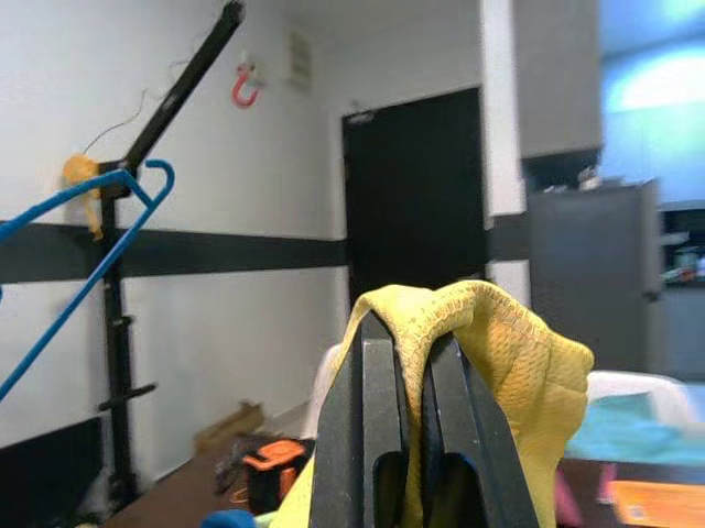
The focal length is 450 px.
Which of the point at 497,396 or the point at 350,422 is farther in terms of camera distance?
the point at 497,396

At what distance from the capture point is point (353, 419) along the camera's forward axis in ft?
0.234

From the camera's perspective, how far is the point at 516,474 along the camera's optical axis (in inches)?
2.62

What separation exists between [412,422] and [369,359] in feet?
0.044

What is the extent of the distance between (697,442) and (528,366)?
111.3 cm

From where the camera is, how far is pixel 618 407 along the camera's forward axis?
104.8 centimetres

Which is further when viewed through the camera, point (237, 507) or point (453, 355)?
point (237, 507)

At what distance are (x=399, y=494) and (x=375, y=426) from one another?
0.011m

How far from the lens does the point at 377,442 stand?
0.221 feet

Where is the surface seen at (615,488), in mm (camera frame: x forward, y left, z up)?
(653, -389, -342)

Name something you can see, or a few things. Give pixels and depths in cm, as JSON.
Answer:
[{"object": "black rack pole", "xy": [181, 81], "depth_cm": 144.6}, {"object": "yellow shirt", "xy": [519, 362], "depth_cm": 10.6}]

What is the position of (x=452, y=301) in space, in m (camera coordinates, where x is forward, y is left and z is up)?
(0.093, -0.021, -0.009)

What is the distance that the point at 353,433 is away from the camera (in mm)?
69

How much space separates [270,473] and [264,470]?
12 millimetres

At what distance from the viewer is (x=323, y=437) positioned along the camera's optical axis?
7.0 centimetres

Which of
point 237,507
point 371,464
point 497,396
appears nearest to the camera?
point 371,464

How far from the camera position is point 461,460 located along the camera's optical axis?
2.65 inches

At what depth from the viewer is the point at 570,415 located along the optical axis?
0.115 metres
